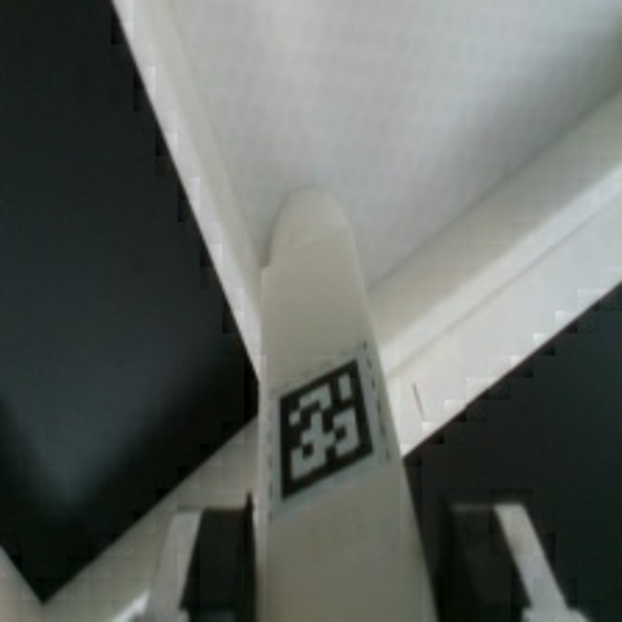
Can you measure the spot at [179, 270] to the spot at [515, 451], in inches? 6.5 inches
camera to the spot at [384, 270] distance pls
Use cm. 18.1 centimeters
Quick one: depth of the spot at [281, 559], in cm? 8.0 centimeters
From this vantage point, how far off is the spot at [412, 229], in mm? 177 millimeters
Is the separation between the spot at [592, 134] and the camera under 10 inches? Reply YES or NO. YES
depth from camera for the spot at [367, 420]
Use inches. 4.1 inches
